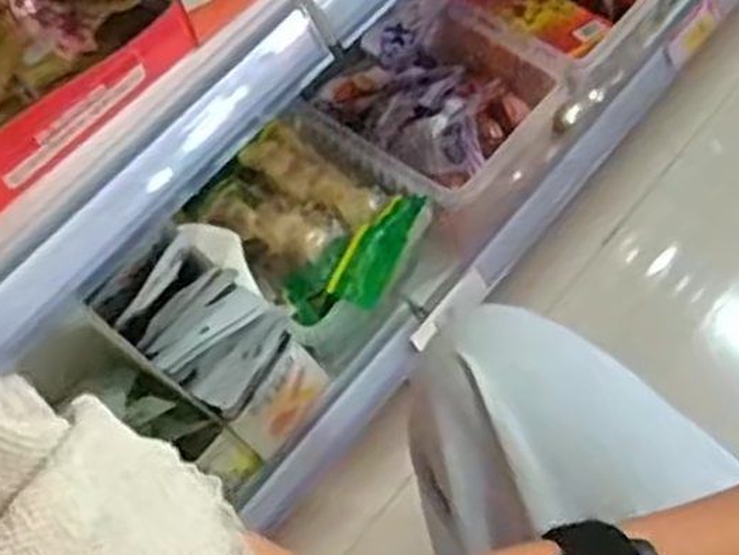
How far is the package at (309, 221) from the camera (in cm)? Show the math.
Opposite edges: (234, 156), (391, 285)
True span ≈ 16.0 cm
Span in pixels = √((391 - 234)² + (285 - 156)²) = 203 px
Focal length ≈ 1000 px
Distance = focal length × true span / span in pixels = 1000 × 16.0 / 203 = 78.8 cm
